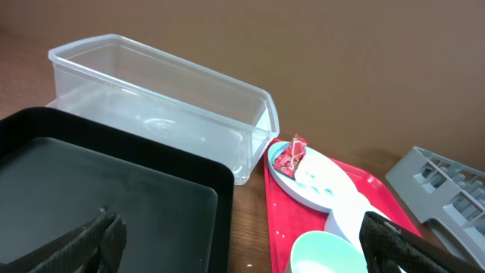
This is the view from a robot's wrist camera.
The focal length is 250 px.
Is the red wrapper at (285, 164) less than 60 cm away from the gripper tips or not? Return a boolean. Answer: true
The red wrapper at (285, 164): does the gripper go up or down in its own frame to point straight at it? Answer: down
